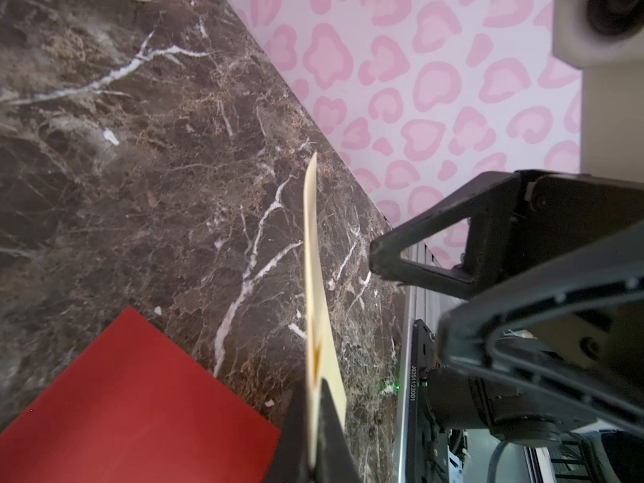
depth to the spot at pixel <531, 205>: 13.7cm
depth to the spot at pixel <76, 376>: 12.7cm
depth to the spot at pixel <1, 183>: 13.2cm
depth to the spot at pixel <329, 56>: 45.8cm
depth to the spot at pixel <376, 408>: 28.2cm
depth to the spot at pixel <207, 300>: 19.1cm
